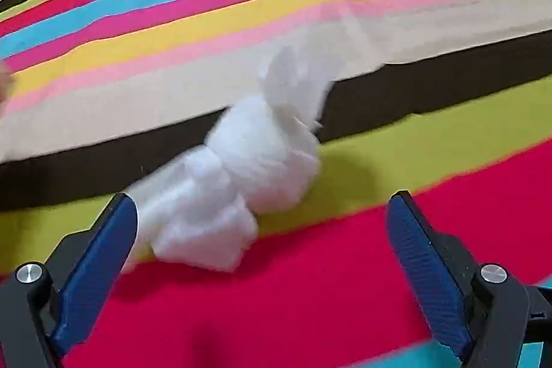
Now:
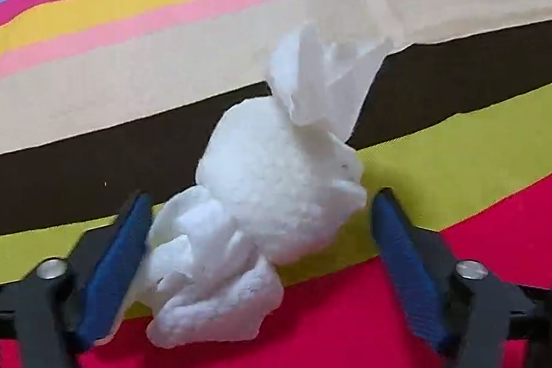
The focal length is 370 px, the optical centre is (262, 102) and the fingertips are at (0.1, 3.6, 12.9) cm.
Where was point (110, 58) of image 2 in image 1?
[148, 81]
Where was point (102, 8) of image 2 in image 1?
[143, 44]
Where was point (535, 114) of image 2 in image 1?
[493, 113]
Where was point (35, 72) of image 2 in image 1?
[87, 92]
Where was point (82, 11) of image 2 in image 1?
[126, 46]
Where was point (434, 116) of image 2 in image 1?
[396, 116]
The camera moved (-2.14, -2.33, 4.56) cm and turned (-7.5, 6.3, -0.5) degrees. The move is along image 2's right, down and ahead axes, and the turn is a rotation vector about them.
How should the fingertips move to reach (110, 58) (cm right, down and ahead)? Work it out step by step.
In image 1: (148, 81)
Lens distortion: small
With the camera's turn undone = (148, 81) rotated by (7.5, -6.3, 0.5) degrees = (100, 29)
Parallax in y = 29 − 58 = -29 px
Pixels from centre = 29 − 102 = -73 px
Depth = (focal length × move down − pixels from centre × move ahead) ÷ parallax = (370 × (-2.33) − (-73) × 4.56) ÷ (-29) = (-862.1 − (-332.88)) ÷ (-29) = -529.22 ÷ (-29) = 18.2 cm
Right of the camera ≈ -8.0 cm
Down from the camera ≈ -2.3 cm
Offset = (right, down, depth) − fingertips = (-8.0, -2.3, 18.2) − (0.1, 3.6, 12.9) = (-8.1, -5.9, 5.3) cm
Between the fingers? no
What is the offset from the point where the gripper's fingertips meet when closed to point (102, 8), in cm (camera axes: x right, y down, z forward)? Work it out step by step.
In image 1: (143, 44)
Lens distortion: too large to triangulate
Depth by eye ≈ 22.1 cm
Right of the camera ≈ -10.5 cm
Down from the camera ≈ -6.2 cm
Offset = (right, down, depth) − fingertips = (-10.5, -6.2, 22.1) − (0.1, 3.6, 12.9) = (-10.6, -9.8, 9.2) cm
Between the fingers? no
